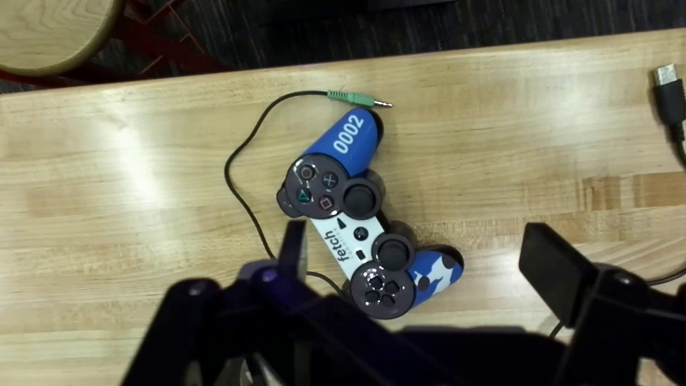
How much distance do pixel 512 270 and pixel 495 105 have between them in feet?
0.437

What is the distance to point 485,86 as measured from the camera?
0.298 metres

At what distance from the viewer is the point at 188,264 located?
339 mm

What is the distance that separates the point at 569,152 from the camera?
0.303m

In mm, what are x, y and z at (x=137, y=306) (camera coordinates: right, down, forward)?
(-184, 100, 349)

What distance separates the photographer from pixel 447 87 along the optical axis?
0.299 m

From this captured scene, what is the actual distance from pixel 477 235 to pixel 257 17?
1115mm

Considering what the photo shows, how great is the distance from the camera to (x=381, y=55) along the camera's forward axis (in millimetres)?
1203

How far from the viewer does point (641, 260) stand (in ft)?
1.032

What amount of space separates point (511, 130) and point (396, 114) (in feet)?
0.291

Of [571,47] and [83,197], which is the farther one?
[83,197]

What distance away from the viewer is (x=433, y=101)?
302 millimetres

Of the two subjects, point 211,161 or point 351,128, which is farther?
point 211,161

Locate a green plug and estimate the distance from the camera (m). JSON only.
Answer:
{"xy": [351, 98], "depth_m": 0.297}

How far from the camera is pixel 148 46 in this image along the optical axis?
0.757 m

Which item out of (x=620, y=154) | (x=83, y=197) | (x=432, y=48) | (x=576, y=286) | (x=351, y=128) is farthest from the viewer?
(x=432, y=48)

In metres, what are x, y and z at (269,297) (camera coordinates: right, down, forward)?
(-0.020, 0.028, 0.104)

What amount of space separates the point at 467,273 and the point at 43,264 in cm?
36.7
